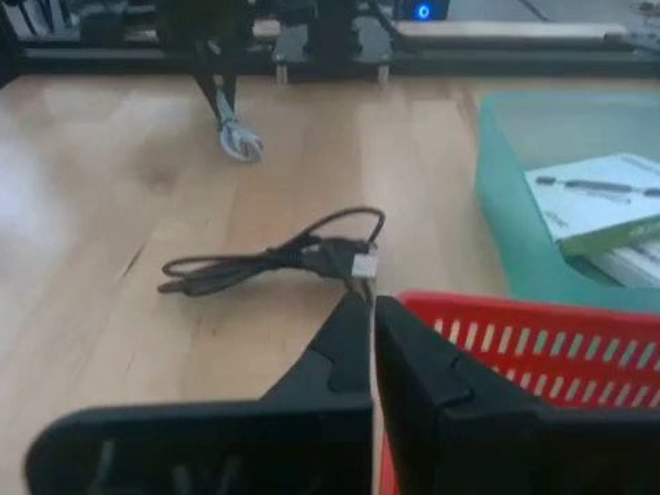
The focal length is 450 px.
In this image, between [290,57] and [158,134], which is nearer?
[158,134]

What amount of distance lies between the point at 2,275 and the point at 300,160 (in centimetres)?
21.6

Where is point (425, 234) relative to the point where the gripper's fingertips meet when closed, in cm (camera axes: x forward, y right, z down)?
(18.5, 5.0, -2.8)

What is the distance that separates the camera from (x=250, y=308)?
0.250 m

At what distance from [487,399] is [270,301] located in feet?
0.663

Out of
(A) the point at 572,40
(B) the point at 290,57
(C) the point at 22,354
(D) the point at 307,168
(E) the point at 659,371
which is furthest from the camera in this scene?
(A) the point at 572,40

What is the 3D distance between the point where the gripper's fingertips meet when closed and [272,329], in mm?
140

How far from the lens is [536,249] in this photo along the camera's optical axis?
0.671 feet

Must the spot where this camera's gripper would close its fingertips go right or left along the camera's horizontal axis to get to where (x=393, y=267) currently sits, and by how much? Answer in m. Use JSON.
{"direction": "right", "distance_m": 0.025}

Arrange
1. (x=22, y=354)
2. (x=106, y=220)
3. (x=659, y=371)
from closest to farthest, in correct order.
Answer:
(x=659, y=371), (x=22, y=354), (x=106, y=220)

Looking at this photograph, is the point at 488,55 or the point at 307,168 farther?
the point at 488,55

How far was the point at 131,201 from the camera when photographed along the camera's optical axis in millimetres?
326

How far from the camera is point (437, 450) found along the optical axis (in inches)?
2.50

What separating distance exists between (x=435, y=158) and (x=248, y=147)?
15.4cm

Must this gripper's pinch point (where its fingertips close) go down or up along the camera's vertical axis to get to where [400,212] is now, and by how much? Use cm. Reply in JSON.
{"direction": "up", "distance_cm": 4.3}

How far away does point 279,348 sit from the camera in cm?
23.1

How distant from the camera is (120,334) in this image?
23.9 cm

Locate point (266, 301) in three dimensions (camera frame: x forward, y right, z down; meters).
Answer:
(0.254, -0.036, 0.031)

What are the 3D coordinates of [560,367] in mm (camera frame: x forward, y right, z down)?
(187, 99, 52)

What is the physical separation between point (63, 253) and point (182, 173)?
104 mm

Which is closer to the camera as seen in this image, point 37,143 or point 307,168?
point 307,168

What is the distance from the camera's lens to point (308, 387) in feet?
0.201

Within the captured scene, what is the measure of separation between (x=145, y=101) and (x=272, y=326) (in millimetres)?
318

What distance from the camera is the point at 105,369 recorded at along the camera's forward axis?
0.732 feet

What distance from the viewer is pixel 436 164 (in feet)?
1.167

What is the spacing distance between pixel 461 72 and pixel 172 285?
0.390 meters

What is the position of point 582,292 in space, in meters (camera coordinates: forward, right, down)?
(0.177, 0.102, 0.018)
